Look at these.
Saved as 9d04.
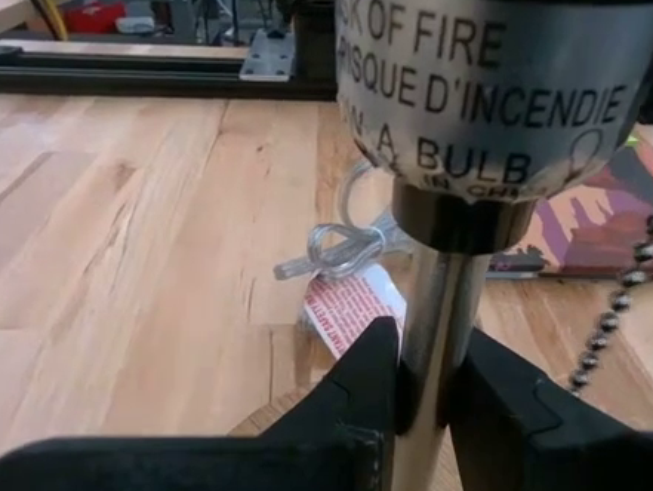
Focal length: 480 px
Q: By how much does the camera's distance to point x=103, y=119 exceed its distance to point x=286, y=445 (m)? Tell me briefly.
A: Approximately 0.406m.
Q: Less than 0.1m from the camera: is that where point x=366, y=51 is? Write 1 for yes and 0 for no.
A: 1
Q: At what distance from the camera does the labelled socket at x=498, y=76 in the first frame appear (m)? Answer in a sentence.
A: It's roughly 0.054m from the lens.
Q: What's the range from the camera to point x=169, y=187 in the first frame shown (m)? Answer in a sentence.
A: I'd estimate 0.358m.
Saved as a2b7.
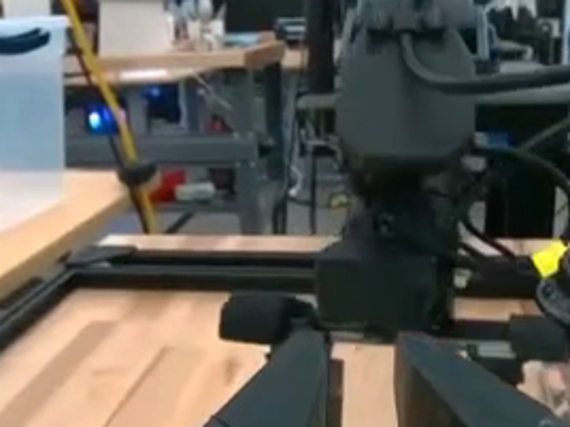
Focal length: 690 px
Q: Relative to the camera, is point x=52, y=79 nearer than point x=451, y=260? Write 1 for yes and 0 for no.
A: 0
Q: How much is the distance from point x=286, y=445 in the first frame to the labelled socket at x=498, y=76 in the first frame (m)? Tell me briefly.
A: Roughly 0.045m in a straight line.
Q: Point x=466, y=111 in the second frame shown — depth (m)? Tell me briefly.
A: Somewhere near 0.298m.
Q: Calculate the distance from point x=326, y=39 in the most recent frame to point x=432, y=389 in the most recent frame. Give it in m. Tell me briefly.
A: approx 0.766m
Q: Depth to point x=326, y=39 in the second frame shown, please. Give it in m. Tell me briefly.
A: Estimated at 0.813m.
